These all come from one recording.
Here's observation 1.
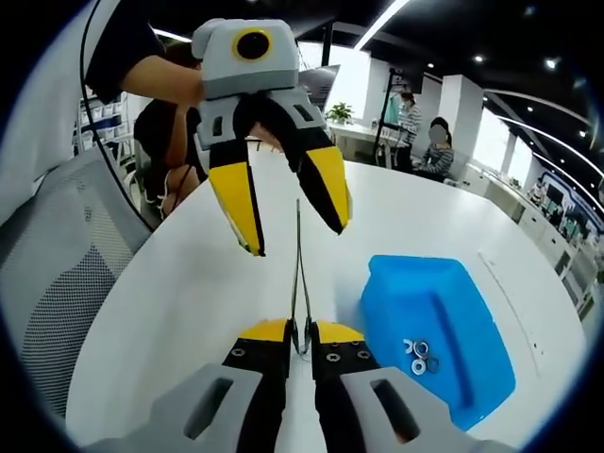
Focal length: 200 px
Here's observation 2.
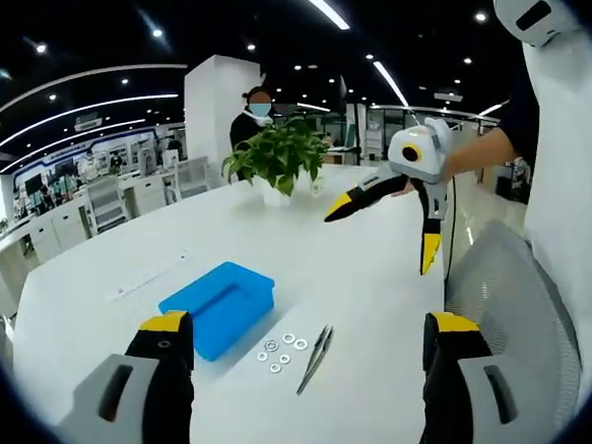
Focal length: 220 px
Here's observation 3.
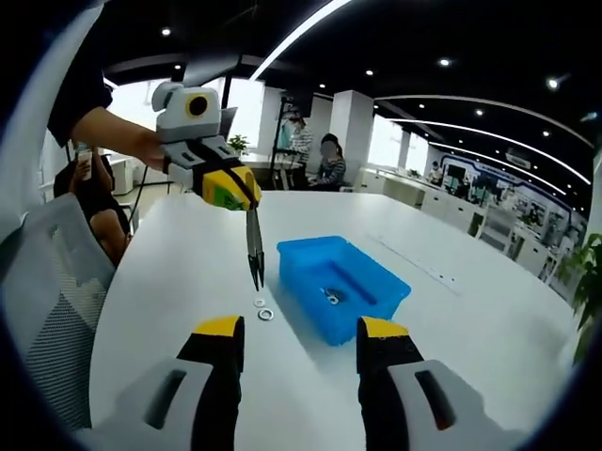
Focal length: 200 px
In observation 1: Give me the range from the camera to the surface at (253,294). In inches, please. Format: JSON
{"value_in": 7.2}
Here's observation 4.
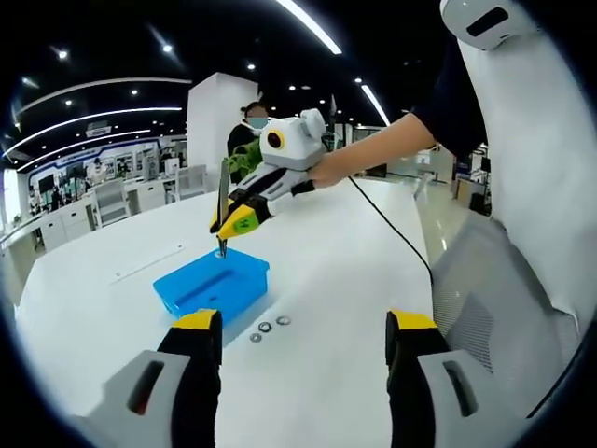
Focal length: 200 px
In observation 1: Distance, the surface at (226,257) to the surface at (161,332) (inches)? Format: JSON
{"value_in": 4.6}
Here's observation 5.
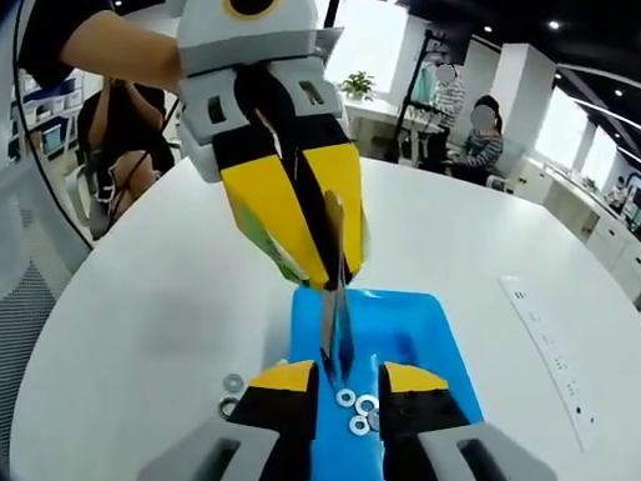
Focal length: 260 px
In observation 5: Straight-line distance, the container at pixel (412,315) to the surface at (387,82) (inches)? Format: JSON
{"value_in": 168.3}
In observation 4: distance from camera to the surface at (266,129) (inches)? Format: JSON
{"value_in": 9.1}
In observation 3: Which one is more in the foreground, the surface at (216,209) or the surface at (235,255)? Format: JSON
{"value": "surface at (235,255)"}
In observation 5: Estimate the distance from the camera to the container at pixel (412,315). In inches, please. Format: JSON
{"value_in": 8.4}
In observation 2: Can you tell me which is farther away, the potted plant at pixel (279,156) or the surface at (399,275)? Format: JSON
{"value": "potted plant at pixel (279,156)"}
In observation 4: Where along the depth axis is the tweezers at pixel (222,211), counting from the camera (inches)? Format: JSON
{"value_in": 8.1}
